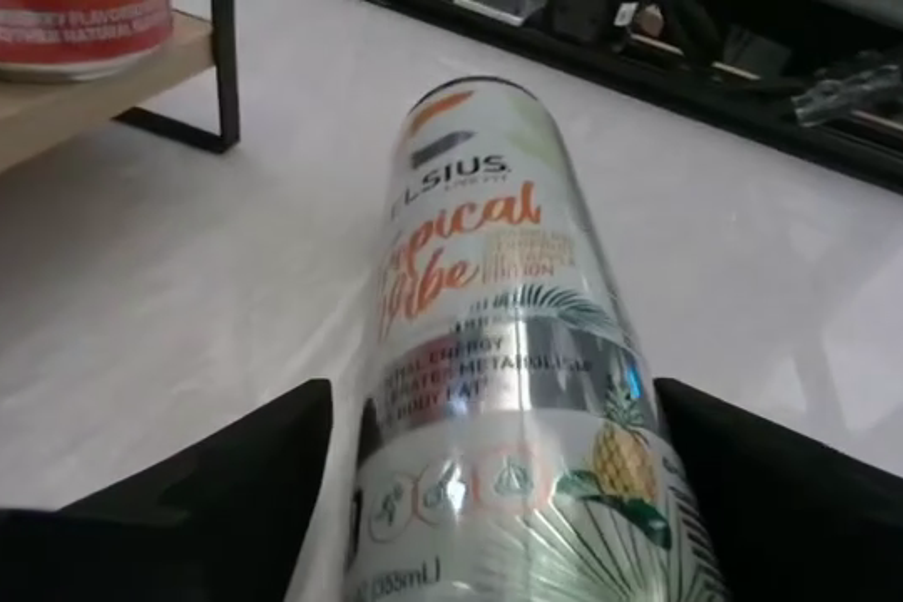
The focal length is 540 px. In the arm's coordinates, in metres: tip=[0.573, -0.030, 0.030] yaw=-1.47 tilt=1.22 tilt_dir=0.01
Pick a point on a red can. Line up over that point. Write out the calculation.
Red can: at (45, 25)
Spot straight below the gripper: (484, 400)
Offset right in the image ≈ -0.106 m
Offset up in the image ≈ 0.060 m
Image right, in the arm's axes = (cos(yaw), sin(yaw)) = (cos(-1.47), sin(-1.47)) = (0.101, -0.995)
Image up, in the arm's axes = (-sin(yaw), cos(yaw)) = (0.995, 0.101)
Move = offset right × image right + offset up × image up = -0.106 × (0.101, -0.995) + 0.060 × (0.995, 0.101) = (0.049, 0.112) m
Target = tip + move = (0.573, -0.030) + (0.049, 0.112) = (0.622, 0.082) m
Length of the move = √(0.049² + 0.112²) = 0.122 m
Lined up already (within 0.02 m)? 0.122 ≥ 0.02, so no
